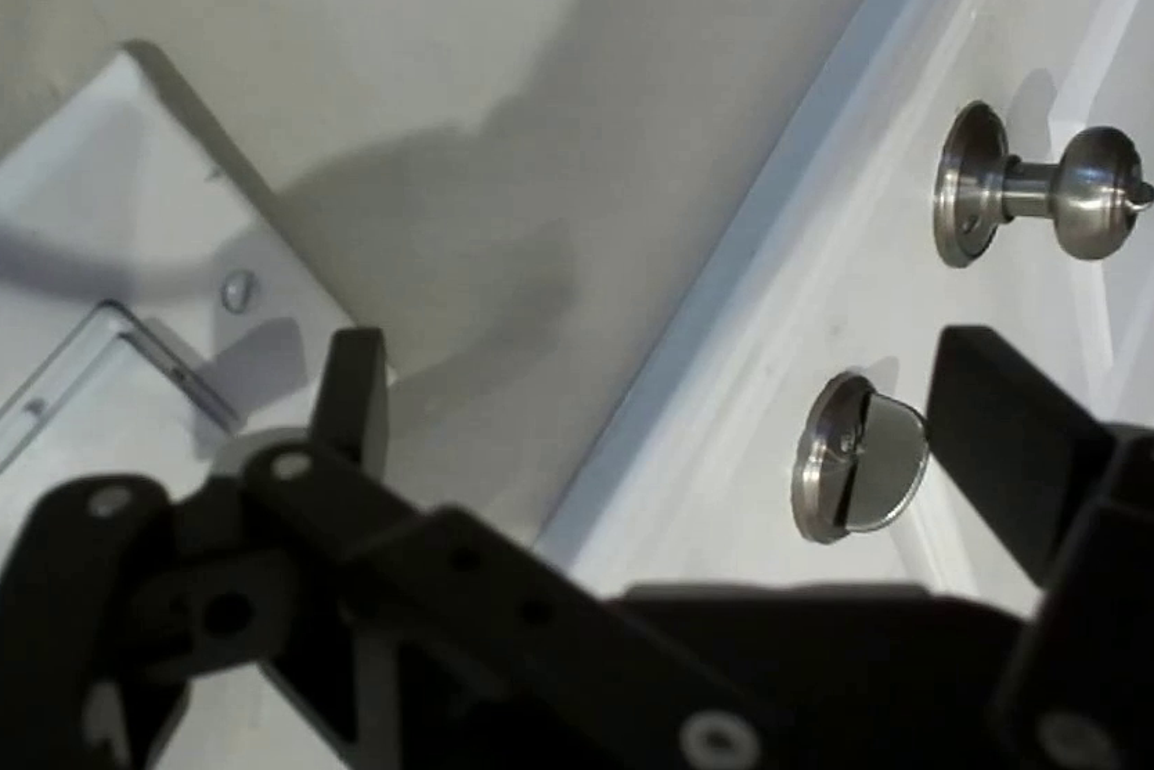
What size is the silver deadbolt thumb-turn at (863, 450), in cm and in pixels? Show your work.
Actual size ≈ 5.7 cm
Endpoints: (826, 543), (886, 395)
Size in the image = √((886 − 826)² + (543 − 395)²) = 160 px
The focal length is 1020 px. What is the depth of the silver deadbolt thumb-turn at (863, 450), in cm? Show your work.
Distance from the camera = focal length × actual size / size in the image = 1020 × 5.7 / 160 = 36.3 cm
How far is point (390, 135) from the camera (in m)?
0.190
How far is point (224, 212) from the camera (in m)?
0.161
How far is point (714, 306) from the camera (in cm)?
26.6
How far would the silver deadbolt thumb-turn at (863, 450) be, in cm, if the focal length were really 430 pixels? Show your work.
Distance from the camera = focal length × actual size / size in the image = 430 × 5.7 / 160 = 15.3 cm
